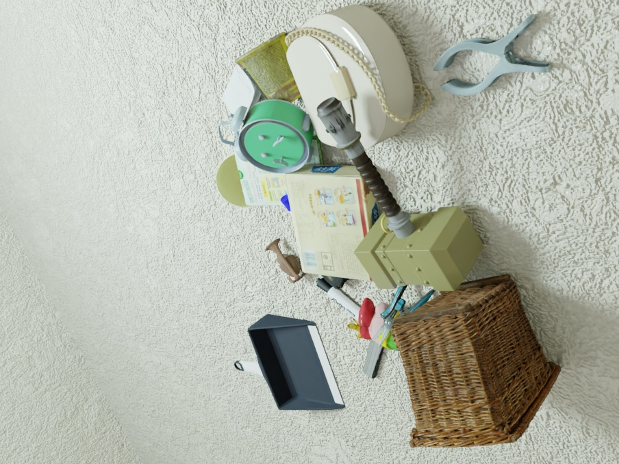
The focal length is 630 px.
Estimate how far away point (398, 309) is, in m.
1.11
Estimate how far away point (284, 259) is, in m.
1.31
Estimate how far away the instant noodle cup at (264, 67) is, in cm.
107.7
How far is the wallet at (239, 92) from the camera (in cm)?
120.0
